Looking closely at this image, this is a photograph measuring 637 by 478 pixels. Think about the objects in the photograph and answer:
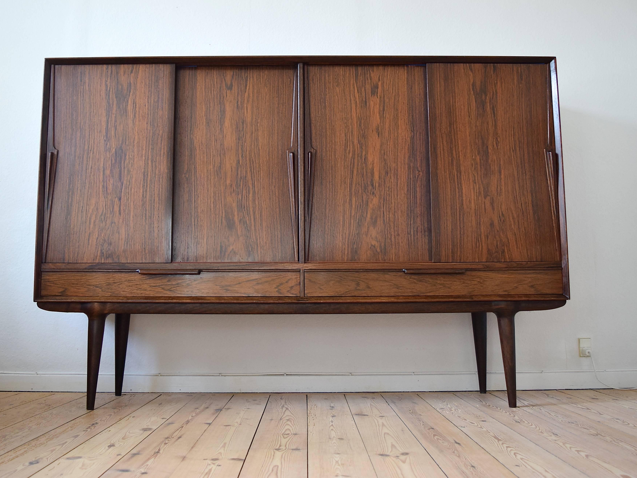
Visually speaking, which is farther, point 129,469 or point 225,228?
point 225,228

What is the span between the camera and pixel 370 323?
6.58 feet

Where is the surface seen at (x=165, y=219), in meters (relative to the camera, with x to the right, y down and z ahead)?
(-0.56, -0.07, 1.56)

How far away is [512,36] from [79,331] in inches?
99.5

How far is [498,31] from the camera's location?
7.05 ft

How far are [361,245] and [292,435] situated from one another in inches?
26.8

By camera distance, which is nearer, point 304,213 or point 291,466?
point 291,466

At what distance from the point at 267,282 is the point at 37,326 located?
1.23 m

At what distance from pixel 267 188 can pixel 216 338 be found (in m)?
0.80

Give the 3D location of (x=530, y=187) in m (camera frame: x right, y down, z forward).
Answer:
(0.80, -0.19, 1.64)

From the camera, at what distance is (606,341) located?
2.06 m

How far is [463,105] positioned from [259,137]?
79 cm

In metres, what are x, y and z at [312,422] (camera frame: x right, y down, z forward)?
(-0.02, 0.63, 1.46)

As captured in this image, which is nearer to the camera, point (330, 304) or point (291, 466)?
point (291, 466)

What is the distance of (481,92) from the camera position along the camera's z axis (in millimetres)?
1664

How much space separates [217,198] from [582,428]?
1.45 m

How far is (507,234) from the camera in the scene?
1609mm

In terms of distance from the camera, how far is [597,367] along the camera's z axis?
204cm

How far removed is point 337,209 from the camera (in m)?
1.58

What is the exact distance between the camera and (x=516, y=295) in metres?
1.60

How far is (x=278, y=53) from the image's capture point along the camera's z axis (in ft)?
6.90
